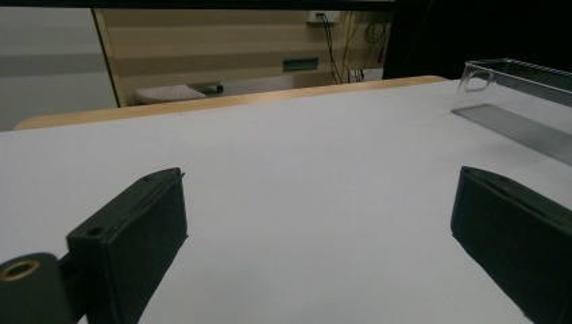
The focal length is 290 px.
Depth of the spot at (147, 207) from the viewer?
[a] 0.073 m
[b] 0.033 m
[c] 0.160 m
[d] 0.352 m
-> [a] 0.073 m
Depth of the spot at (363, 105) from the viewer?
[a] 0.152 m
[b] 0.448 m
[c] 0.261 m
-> [b] 0.448 m
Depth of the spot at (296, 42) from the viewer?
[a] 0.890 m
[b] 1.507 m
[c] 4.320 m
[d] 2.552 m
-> [b] 1.507 m
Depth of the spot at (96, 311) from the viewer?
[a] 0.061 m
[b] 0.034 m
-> [a] 0.061 m
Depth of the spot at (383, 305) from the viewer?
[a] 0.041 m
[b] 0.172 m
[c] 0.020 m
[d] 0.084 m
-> [b] 0.172 m
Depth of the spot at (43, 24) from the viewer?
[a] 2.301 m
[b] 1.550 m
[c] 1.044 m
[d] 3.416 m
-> [c] 1.044 m
